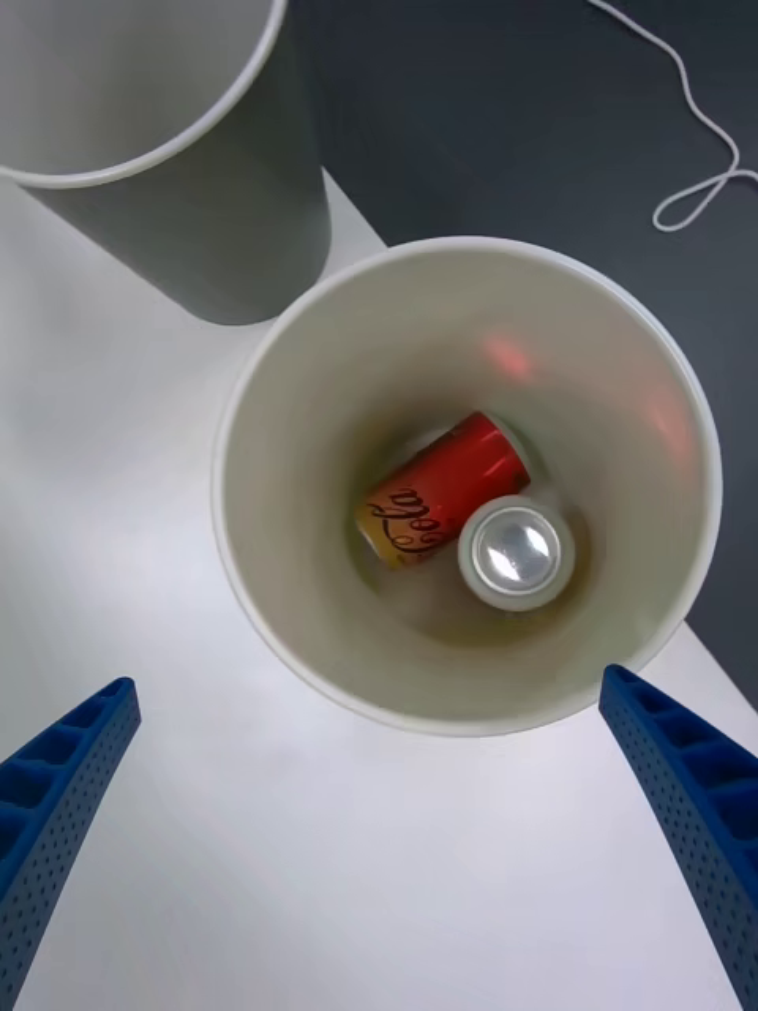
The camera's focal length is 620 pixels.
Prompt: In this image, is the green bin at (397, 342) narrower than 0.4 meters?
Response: Yes

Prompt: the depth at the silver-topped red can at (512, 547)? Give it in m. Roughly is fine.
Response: 0.35 meters

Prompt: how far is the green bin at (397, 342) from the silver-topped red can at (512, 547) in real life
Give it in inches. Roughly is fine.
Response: 5 inches

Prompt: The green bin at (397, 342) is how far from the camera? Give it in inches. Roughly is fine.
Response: 13 inches

